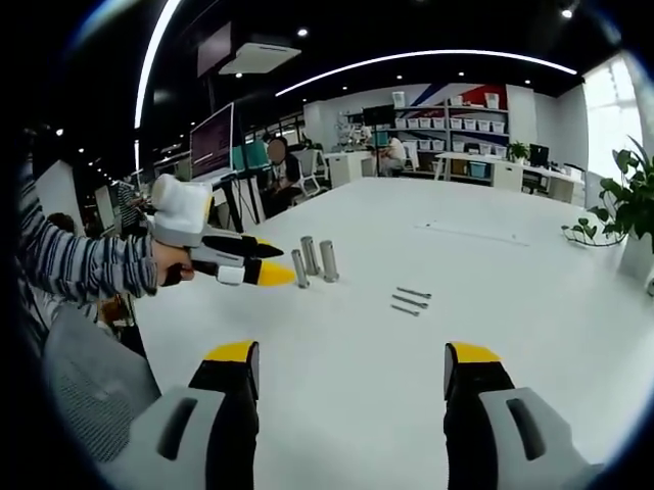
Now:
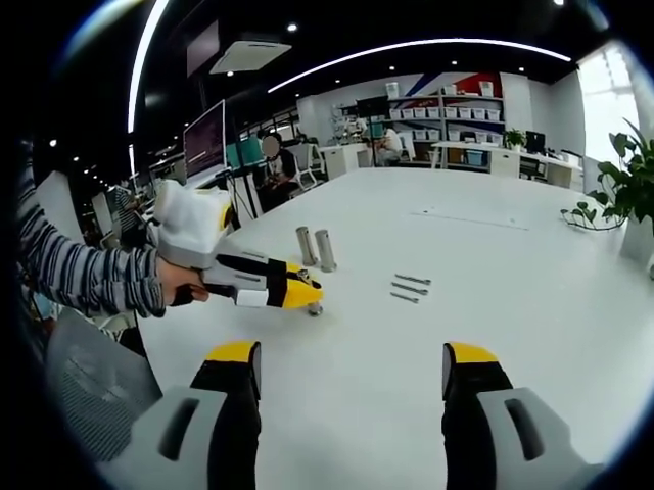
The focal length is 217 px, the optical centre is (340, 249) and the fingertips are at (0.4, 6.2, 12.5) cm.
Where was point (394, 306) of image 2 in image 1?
[394, 319]
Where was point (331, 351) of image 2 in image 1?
[332, 359]
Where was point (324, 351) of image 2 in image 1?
[324, 358]
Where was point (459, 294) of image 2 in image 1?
[459, 308]
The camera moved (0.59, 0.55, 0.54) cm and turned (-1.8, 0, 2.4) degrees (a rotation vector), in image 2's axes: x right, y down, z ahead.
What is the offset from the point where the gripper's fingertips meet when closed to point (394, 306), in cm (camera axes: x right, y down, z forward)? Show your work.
Same point in image 1: (394, 319)
Lens distortion: small
Corrected for the turn = (394, 319) rotated by (1.8, 0, -2.4) degrees = (396, 309)
Disparity in y = 309 − 306 = 3 px, too small to triangulate
Depth ≈ 25.2 cm
Right of the camera ≈ 6.6 cm
Down from the camera ≈ 7.0 cm
Offset = (right, down, depth) − fingertips = (6.6, 7.0, 25.2) − (0.4, 6.2, 12.5) = (6.2, 0.8, 12.7) cm
Would the fingertips close on that exact spot? no
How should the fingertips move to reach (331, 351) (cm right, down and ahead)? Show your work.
Same point in image 1: (332, 359)
Lens distortion: small
Corrected for the turn = (332, 359) rotated by (1.8, 0, -2.4) degrees = (337, 351)
Disparity in x = 337 − 331 = 6 px, too small to triangulate
Depth ≈ 20.9 cm
Right of the camera ≈ -0.9 cm
Down from the camera ≈ 10.7 cm
Offset = (right, down, depth) − fingertips = (-0.9, 10.7, 20.9) − (0.4, 6.2, 12.5) = (-1.3, 4.5, 8.4) cm
Would the fingertips close on that exact spot? no
